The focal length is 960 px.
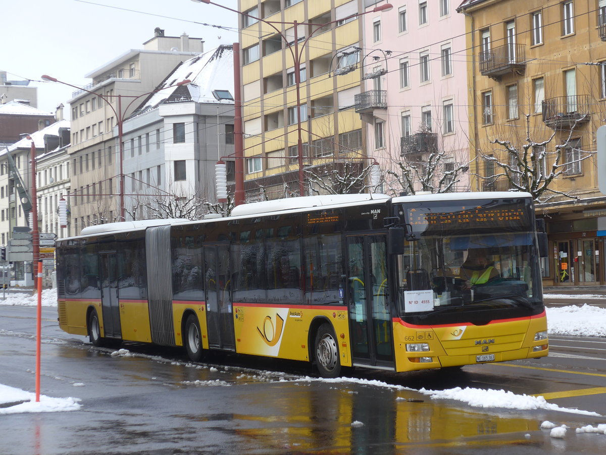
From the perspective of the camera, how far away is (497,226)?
1274 centimetres

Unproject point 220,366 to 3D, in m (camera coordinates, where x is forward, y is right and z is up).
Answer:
(16.44, -1.41, -2.37)

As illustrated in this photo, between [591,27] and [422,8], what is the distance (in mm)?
11806

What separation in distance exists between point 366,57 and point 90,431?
45393 millimetres

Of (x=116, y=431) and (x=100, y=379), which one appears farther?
(x=100, y=379)

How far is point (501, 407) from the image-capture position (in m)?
10.3

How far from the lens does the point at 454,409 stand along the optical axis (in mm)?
10289

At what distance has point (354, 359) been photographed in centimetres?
1327

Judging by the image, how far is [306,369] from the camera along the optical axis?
15617 millimetres

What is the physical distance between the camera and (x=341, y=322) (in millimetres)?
13586

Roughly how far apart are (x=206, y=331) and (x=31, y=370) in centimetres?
316

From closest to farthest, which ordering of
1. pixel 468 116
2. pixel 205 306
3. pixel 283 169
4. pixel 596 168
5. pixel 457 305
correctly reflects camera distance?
1. pixel 457 305
2. pixel 205 306
3. pixel 596 168
4. pixel 468 116
5. pixel 283 169

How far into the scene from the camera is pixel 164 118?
75.9m

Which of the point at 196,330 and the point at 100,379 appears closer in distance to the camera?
the point at 100,379

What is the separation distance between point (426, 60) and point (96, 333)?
99.4 ft

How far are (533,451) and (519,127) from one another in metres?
36.0

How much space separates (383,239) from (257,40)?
53.0m

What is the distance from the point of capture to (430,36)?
48.5 metres

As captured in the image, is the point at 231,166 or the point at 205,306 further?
the point at 231,166

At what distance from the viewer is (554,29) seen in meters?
41.3

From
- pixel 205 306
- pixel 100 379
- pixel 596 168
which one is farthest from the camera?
pixel 596 168

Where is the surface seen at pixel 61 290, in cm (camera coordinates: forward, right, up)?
(2530, -634, -165)

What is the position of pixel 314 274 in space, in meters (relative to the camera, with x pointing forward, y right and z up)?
(14.30, 0.17, -0.70)
